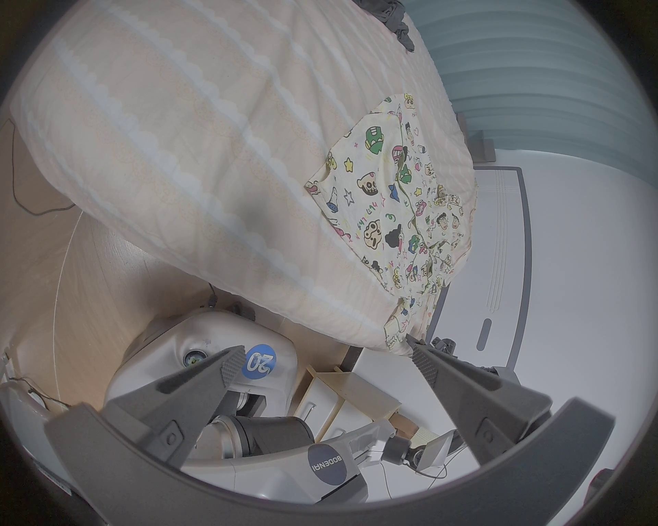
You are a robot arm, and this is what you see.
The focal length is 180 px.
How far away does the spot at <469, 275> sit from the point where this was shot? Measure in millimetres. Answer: 791 millimetres
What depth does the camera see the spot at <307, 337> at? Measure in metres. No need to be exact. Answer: 0.83 metres
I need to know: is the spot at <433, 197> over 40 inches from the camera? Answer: no
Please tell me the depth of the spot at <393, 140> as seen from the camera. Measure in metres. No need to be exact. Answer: 0.30 metres
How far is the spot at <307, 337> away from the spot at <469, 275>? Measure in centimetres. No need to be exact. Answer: 91 centimetres
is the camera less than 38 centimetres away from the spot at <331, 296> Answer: yes
